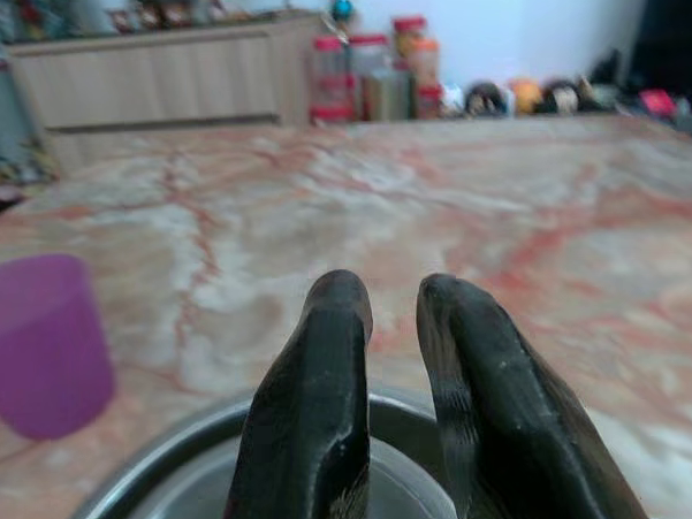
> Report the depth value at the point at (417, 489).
roughly 17.0 centimeters
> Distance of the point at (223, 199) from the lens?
roughly 53.0 centimeters
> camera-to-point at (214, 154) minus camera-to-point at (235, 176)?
roughly 10.3 centimeters
